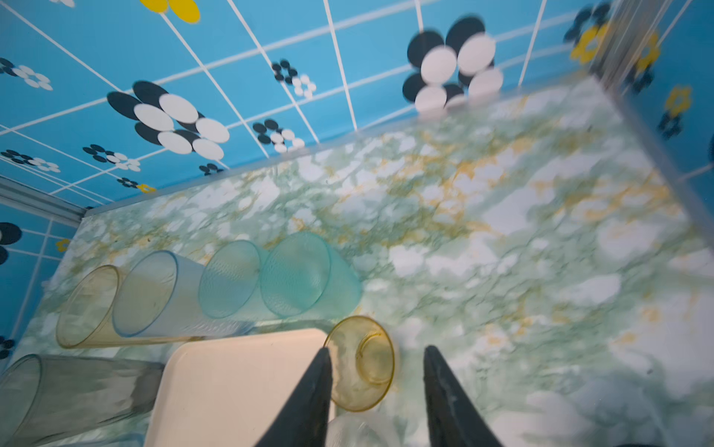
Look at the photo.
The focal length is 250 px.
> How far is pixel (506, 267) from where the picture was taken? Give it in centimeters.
Relative to the camera, pixel (506, 267) sits at a depth of 29.9cm.
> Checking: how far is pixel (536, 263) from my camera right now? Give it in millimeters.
Pixel (536, 263) sits 291mm from the camera.
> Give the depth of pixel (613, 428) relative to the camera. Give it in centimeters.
The estimated depth of pixel (613, 428) from the camera is 22.1cm.
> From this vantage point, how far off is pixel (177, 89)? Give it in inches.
The z-distance from the camera to pixel (177, 89) is 16.1in.
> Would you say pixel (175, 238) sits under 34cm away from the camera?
No
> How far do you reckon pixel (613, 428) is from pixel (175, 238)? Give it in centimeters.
The vector from pixel (613, 428) to pixel (175, 238) has a length of 67.6cm.
